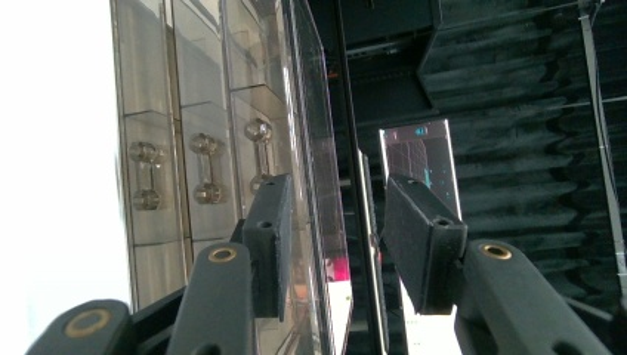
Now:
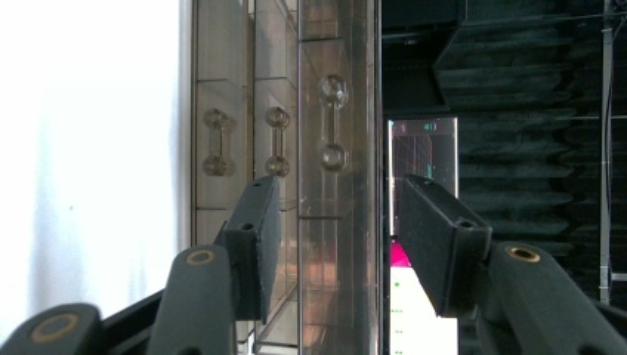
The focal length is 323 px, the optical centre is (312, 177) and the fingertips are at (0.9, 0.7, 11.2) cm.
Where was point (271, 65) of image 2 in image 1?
[195, 91]
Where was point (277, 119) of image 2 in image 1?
[201, 144]
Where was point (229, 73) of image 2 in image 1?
[155, 103]
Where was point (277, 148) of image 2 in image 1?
[204, 175]
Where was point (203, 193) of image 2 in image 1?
[136, 228]
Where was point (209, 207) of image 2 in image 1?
[145, 243]
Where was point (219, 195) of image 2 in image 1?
[154, 230]
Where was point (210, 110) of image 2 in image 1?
[135, 143]
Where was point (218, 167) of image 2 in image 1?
[148, 201]
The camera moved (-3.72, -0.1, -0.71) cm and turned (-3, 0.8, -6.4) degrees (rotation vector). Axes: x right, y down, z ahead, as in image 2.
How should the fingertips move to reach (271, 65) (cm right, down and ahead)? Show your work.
In image 1: (195, 91)
Lens distortion: small
Corrected for the turn = (195, 91) rotated by (3, -0.8, 6.4) degrees = (199, 59)
Parallax in x = 199 - 271 = -72 px
Pixels from centre = 199 - 312 = -113 px
Depth = (focal length · move right - pixels from centre · move ahead) / parallax = (323 · (-3.72) - (-113) · (-0.71)) / (-72) = (-1201.56 - 80.23) / (-72) = -1281.79 / (-72) = 17.8 cm
Right of the camera = (x - centre x) · depth / focal length = (271 - 312) · 17.8 / 323 = -2.3 cm
Down from the camera = (y - centre y) · depth / focal length = (65 - 177) · 17.8 / 323 = -6.2 cm
Offset = (right, down, depth) - fingertips = (-2.3, -6.2, 17.8) - (0.9, 0.7, 11.2) = (-3.2, -6.9, 6.6) cm
Between the fingers? no
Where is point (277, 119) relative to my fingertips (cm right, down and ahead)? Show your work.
In image 1: (201, 144)
Lens distortion: small
Corrected for the turn = (201, 144) rotated by (3, -0.8, 6.4) degrees = (200, 114)
Parallax in x = 200 - 277 = -77 px
Pixels from centre = 200 - 312 = -112 px
Depth = (focal length · move right - pixels from centre · move ahead) / parallax = (323 · (-3.72) - (-112) · (-0.71)) / (-77) = (-1201.56 - 79.52) / (-77) = -1281.08 / (-77) = 16.6 cm
Right of the camera = (x - centre x) · depth / focal length = (277 - 312) · 16.6 / 323 = -1.8 cm
Down from the camera = (y - centre y) · depth / focal length = (119 - 177) · 16.6 / 323 = -3.0 cm
Offset = (right, down, depth) - fingertips = (-1.8, -3.0, 16.6) - (0.9, 0.7, 11.2) = (-2.7, -3.7, 5.4) cm
Between the fingers? no
